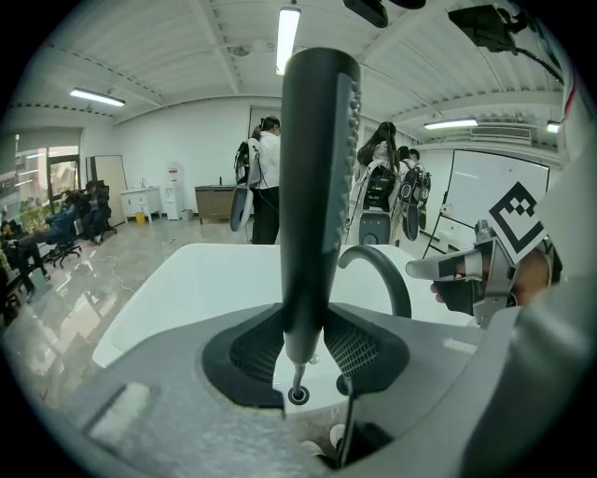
Q: From the camera, how far is pixel column 378, row 189 in m? A rough figure will do.
A: 1.1 m
Q: I'd like the distance from the camera to pixel column 367, row 138. In m, please. A rough figure will do.
A: 2.9 m
Q: Depth-wise, pixel column 393, row 210 or pixel column 221, row 306: which comes first?
A: Pixel column 221, row 306
Q: Is it the case that pixel column 406, row 150 is closer to the camera than pixel column 198, row 230?
A: Yes
